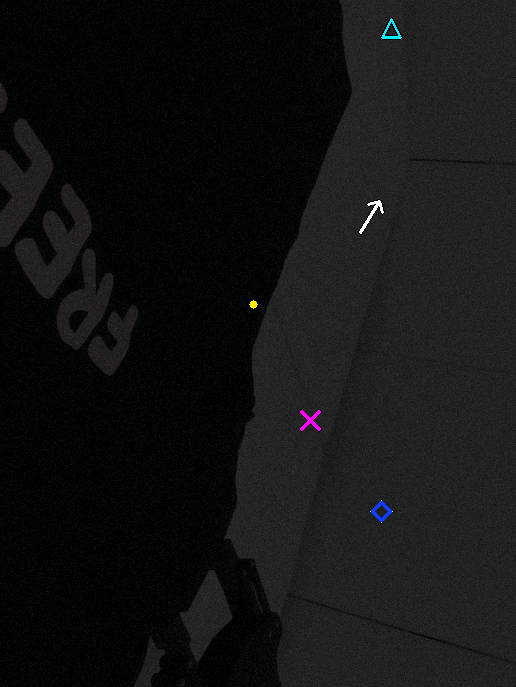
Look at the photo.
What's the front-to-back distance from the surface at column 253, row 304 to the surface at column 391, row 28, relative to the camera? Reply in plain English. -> Taking the surface at column 253, row 304 as the reference, the surface at column 391, row 28 is farther away by 0.300 m.
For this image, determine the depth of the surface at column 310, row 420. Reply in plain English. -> The depth at the surface at column 310, row 420 is 0.786 m.
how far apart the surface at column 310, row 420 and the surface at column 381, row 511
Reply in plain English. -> Going straight from the surface at column 310, row 420 to the surface at column 381, row 511 covers 0.161 m.
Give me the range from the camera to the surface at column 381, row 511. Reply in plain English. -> The surface at column 381, row 511 has a depth from the camera of 0.834 m.
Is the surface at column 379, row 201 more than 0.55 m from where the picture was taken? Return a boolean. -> True
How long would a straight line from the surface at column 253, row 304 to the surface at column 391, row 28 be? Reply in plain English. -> The Euclidean distance from the surface at column 253, row 304 to the surface at column 391, row 28 measures 0.507 m.
